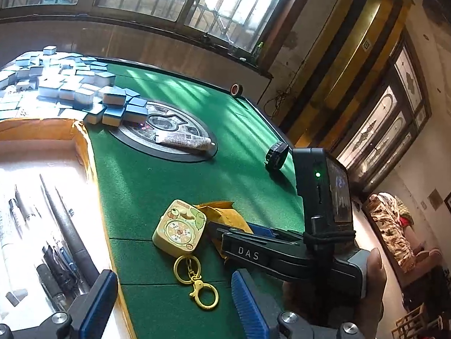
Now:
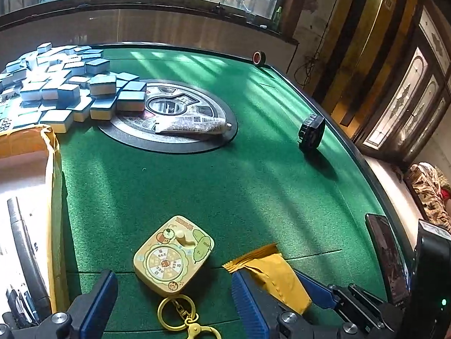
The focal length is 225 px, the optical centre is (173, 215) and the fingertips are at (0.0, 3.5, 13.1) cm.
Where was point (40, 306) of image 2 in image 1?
[79, 258]
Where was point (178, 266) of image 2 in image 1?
[189, 233]
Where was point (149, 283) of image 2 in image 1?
[168, 247]
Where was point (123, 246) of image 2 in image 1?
[139, 221]
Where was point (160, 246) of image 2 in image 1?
[172, 221]
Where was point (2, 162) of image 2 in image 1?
[28, 143]
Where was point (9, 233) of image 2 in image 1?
[42, 201]
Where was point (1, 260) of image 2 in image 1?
[35, 221]
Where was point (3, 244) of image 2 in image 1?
[37, 209]
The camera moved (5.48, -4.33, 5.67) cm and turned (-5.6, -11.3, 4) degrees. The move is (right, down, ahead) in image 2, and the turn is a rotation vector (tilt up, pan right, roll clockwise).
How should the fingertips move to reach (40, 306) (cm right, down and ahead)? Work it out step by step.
Same point in image 1: (79, 258)
Lens distortion: too large to triangulate
Estimated depth ~ 12.9 cm
Right of the camera ~ -9.5 cm
Down from the camera ~ 6.5 cm
Offset = (right, down, depth) - fingertips = (-9.5, 6.5, 12.9) - (0.0, 3.5, 13.1) = (-9.5, 3.0, -0.2) cm
Between the fingers? no
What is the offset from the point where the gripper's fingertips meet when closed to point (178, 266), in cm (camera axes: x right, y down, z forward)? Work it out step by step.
Same point in image 1: (189, 233)
Lens distortion: small
Corrected for the turn = (189, 233) rotated by (5.6, 11.3, -4) degrees = (235, 208)
Parallax in y = 208 - 266 = -58 px
Pixels from centre = 208 - 215 = -7 px
Depth = (focal length * move down - pixels from centre * move ahead) / parallax = (225 * (-4.33) - (-7) * 5.67) / (-58) = (-974.25 - (-39.69)) / (-58) = -934.56 / (-58) = 16.1 cm
Right of the camera ~ 0.4 cm
Down from the camera ~ 3.8 cm
Offset = (right, down, depth) - fingertips = (0.4, 3.8, 16.1) - (0.0, 3.5, 13.1) = (0.4, 0.3, 3.0) cm
Between the fingers? no
